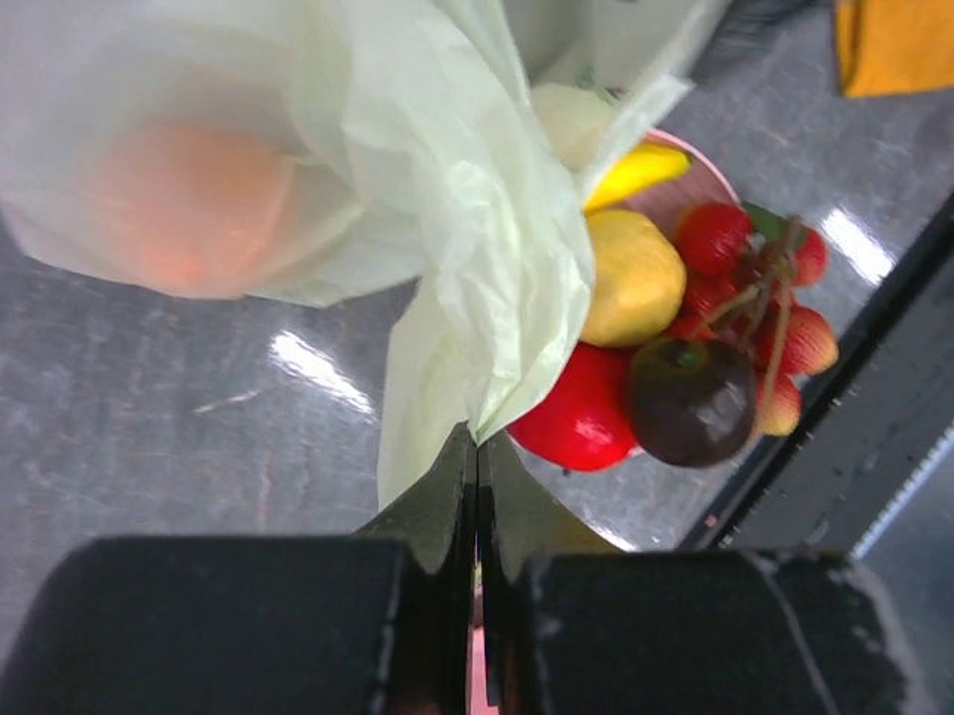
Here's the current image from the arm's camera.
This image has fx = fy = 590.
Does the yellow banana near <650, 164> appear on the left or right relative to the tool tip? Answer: Right.
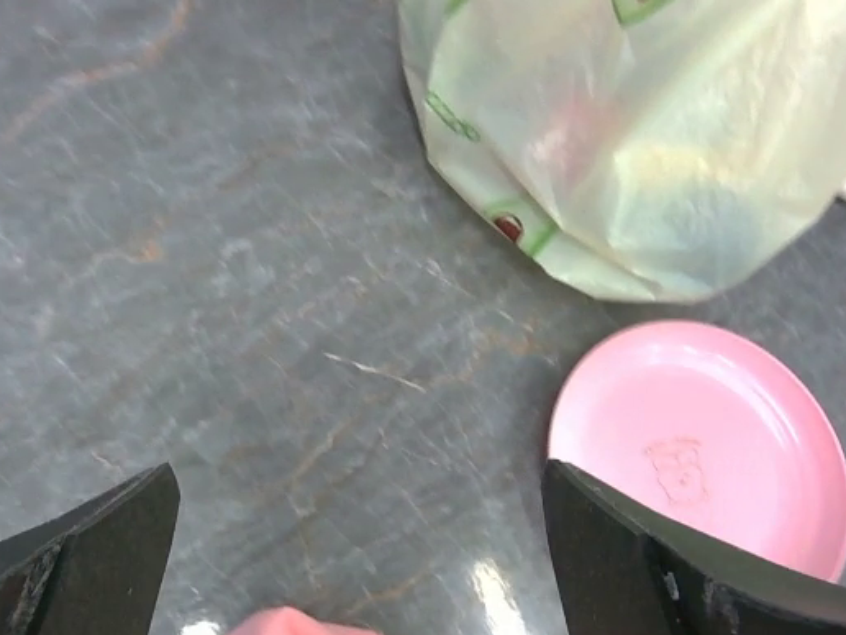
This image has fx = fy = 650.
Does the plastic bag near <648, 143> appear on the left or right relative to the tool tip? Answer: Right.
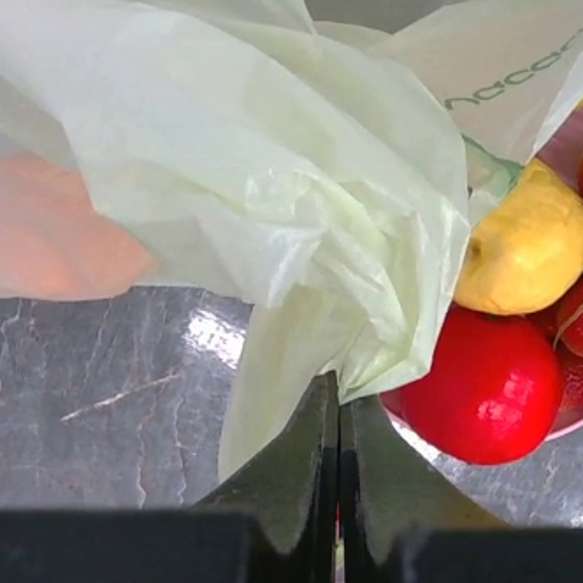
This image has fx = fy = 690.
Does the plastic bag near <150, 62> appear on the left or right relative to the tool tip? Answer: Left.
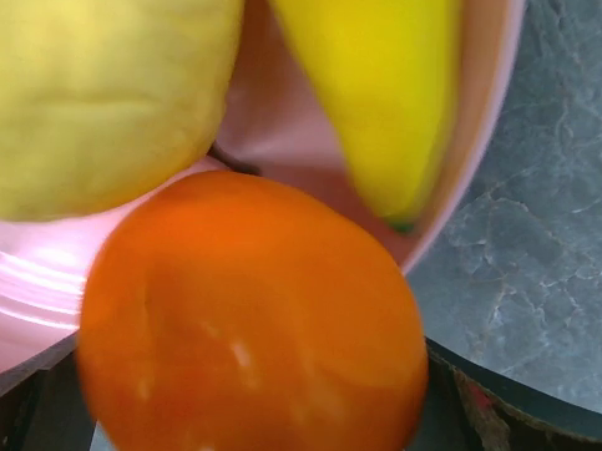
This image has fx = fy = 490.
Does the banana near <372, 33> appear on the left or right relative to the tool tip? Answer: Right.
